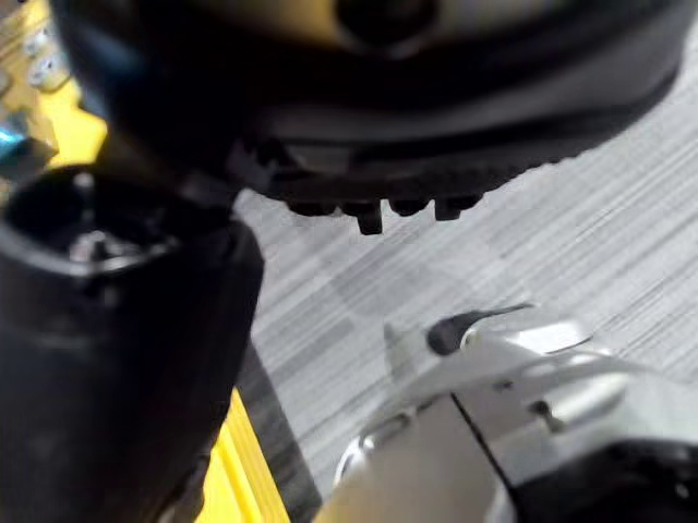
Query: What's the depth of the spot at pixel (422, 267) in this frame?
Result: Depth: 66.2 cm.
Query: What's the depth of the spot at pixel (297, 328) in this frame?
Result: Depth: 69.8 cm.
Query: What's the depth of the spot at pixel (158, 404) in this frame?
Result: Depth: 6.5 cm.
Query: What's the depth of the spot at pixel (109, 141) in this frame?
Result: Depth: 6.8 cm.
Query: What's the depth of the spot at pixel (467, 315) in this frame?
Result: Depth: 61.9 cm.
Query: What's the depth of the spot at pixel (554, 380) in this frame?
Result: Depth: 14.4 cm.
